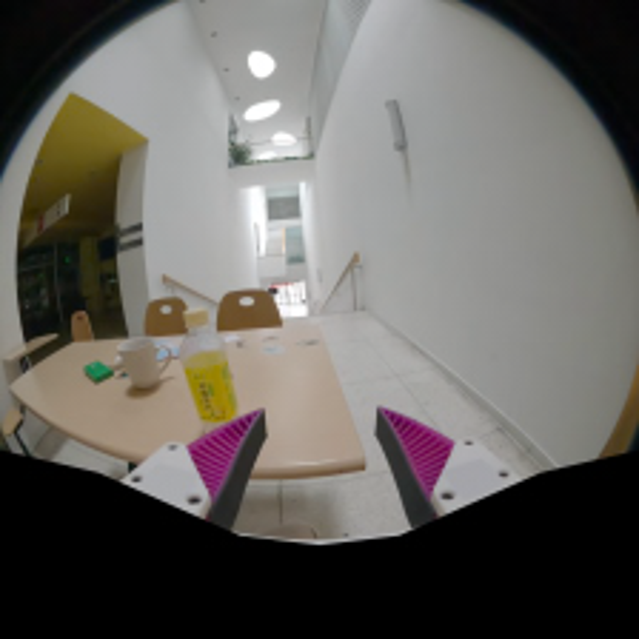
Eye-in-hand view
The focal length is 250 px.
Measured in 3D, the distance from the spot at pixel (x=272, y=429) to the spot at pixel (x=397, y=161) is 9 feet.
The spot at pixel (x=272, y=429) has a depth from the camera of 1 foot.
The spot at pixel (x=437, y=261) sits 6 feet from the camera.
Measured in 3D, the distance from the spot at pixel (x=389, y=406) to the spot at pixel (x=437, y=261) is 4 feet.
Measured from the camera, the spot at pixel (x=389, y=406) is 5 feet away.
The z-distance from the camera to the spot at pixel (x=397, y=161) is 7 feet.
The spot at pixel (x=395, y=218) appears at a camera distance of 8 feet.
